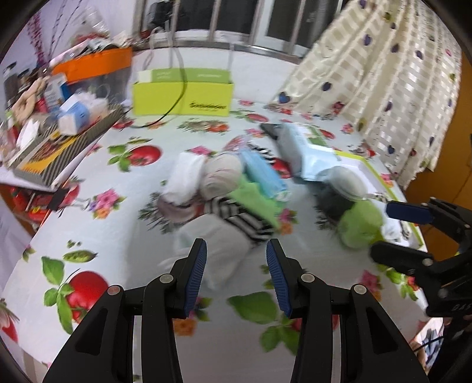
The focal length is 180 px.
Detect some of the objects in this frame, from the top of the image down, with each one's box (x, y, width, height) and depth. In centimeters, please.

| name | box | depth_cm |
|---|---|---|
| yellow green box | [133, 68, 101, 48] | 41.3 |
| light blue tissue pack | [277, 123, 61, 58] | 28.4 |
| light blue tissue pack | [240, 149, 50, 53] | 25.7 |
| white cloth | [163, 152, 43, 54] | 22.7 |
| white cloth | [200, 154, 42, 47] | 21.8 |
| green cloth | [228, 175, 56, 54] | 21.8 |
| green cloth | [337, 200, 47, 48] | 19.1 |
| white cloth | [160, 214, 92, 76] | 15.3 |

